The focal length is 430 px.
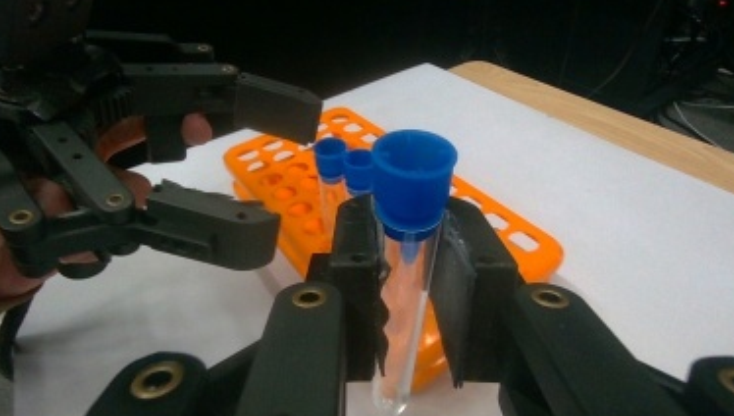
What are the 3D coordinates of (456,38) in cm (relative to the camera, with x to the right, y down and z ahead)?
(31.8, -60.4, 152.0)

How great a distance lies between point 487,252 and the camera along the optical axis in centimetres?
7.4

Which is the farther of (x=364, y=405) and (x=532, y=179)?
(x=532, y=179)

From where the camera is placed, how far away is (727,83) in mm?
1682

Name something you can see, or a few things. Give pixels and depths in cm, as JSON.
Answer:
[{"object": "blue-capped test tube", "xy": [409, 269], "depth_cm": 8.1}]

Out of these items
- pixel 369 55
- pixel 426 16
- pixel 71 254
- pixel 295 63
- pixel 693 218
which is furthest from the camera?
pixel 426 16

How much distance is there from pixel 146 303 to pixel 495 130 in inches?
13.86

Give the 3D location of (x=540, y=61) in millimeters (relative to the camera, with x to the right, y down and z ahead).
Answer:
(582, -491, 1433)

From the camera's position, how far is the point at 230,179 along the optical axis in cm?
40.5

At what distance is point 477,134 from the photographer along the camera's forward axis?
1.433 ft

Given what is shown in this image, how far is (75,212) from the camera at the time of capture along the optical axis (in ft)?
0.41

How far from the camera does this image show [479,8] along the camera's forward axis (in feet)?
4.69

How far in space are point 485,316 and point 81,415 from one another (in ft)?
0.88

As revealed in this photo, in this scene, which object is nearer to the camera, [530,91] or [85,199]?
[85,199]

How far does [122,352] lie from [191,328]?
4.4 cm

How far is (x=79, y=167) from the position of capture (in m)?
0.13

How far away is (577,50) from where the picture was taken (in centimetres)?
135.3

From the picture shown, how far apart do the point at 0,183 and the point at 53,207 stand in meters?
0.02
